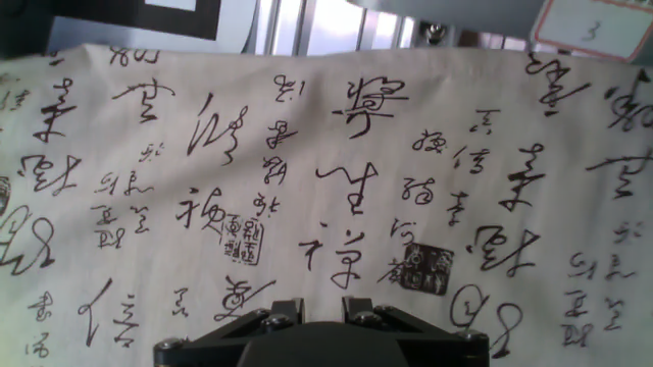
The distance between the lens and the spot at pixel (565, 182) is 11.1 in.
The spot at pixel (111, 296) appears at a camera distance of 12.4 in.
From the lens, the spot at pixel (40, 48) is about 12.0 in away.
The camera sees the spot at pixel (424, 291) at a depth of 11.6 in.
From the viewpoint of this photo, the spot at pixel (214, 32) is 11.6 in away.
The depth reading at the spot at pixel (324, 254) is 11.8 in.
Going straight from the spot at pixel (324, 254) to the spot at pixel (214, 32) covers 6.3 in.
